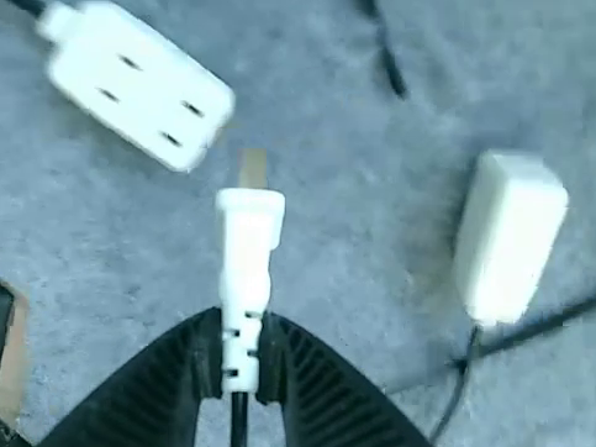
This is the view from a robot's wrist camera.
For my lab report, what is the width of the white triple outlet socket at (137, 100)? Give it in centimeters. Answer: 3.2
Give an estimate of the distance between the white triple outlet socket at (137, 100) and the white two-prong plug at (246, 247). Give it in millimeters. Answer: 65
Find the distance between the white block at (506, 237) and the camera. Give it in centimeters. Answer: 17.0
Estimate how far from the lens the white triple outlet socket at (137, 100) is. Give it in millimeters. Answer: 166
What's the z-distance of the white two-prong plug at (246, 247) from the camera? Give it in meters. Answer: 0.130
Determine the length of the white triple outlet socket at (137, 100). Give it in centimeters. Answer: 6.2
